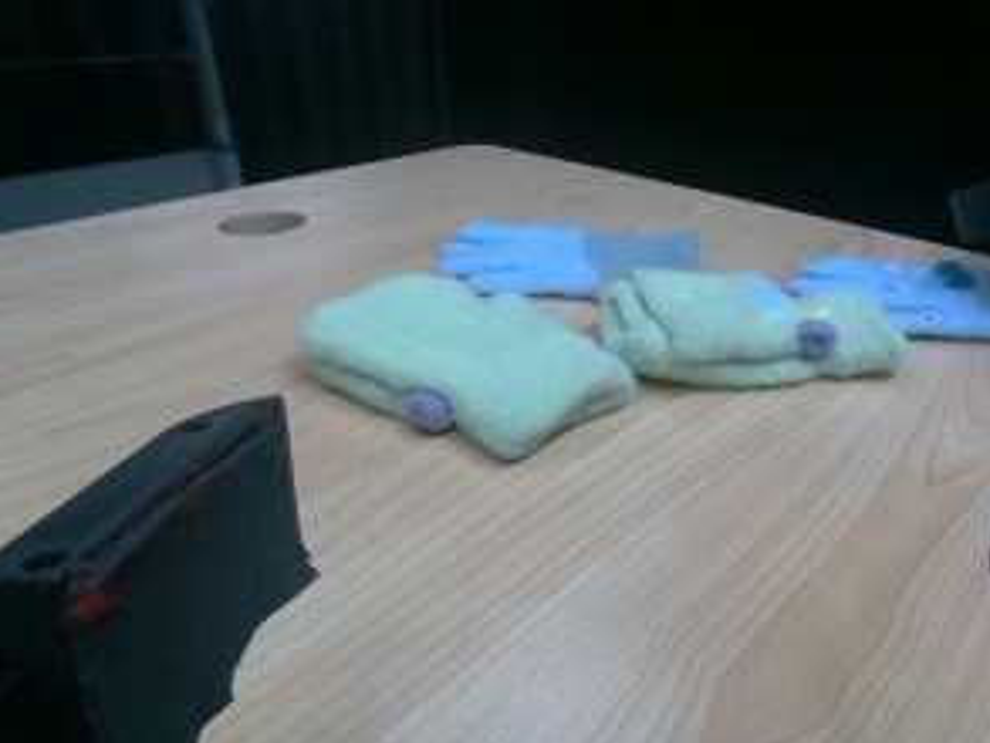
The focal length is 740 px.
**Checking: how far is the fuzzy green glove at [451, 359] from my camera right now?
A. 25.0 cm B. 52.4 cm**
A

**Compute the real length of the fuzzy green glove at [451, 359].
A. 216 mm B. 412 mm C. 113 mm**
C

